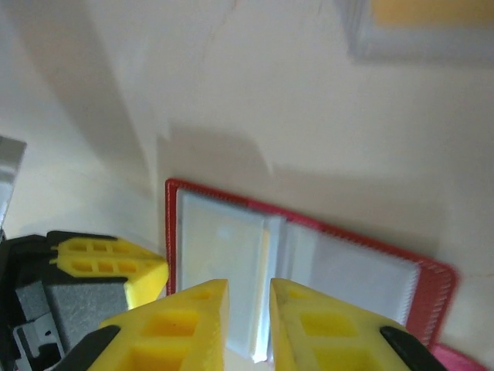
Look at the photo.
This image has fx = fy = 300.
Asked which side of the pocket leaves at (224, 247) the yellowish-gold credit card at (421, 19) is on, which answer would be the truth, left or right? Right.
If I'm facing the camera, should I look to my left or right of the yellowish-gold credit card at (421, 19) to find the pocket leaves at (224, 247)? Right.
